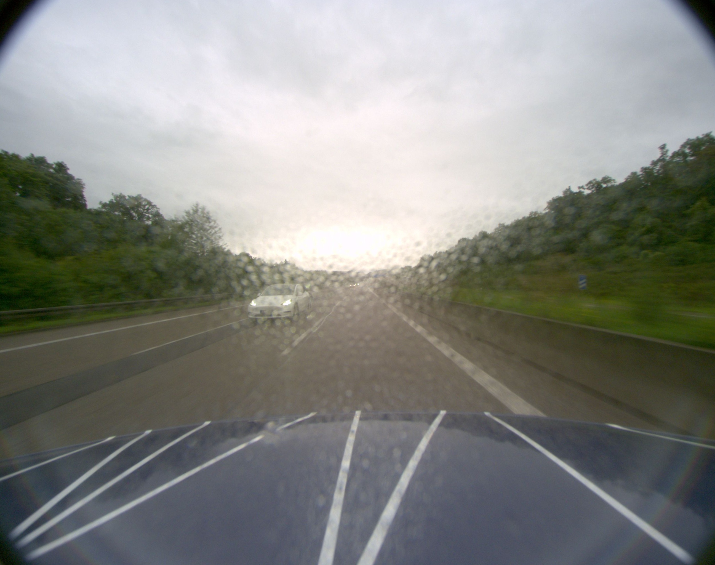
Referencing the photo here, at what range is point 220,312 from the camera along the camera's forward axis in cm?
1549

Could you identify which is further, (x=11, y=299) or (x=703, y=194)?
(x=703, y=194)

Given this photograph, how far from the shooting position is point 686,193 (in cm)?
3247

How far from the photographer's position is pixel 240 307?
18.9m

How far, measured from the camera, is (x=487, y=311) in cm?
671

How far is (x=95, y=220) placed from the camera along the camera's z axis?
34.2 meters

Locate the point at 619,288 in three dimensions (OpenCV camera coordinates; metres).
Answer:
(25.95, 0.30, 24.99)

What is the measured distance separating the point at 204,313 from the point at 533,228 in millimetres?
73004

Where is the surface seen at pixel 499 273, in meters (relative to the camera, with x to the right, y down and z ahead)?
(28.99, -2.37, 51.88)

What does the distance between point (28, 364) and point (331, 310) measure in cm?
1112

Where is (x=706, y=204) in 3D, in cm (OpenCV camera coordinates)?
(3856, -892, 2785)

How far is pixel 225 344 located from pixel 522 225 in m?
71.6

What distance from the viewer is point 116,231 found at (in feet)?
117

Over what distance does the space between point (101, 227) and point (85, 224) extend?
1.56 metres

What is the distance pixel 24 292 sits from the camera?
1211 centimetres

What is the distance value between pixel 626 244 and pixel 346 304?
39390mm

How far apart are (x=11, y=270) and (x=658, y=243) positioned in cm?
5855

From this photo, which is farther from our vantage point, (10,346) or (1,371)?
(10,346)

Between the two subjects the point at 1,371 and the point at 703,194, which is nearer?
the point at 1,371

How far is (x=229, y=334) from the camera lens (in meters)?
8.65

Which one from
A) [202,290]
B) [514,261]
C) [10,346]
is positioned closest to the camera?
[10,346]

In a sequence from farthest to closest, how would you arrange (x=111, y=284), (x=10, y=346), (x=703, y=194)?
(x=703, y=194)
(x=111, y=284)
(x=10, y=346)

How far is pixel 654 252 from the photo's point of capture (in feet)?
105
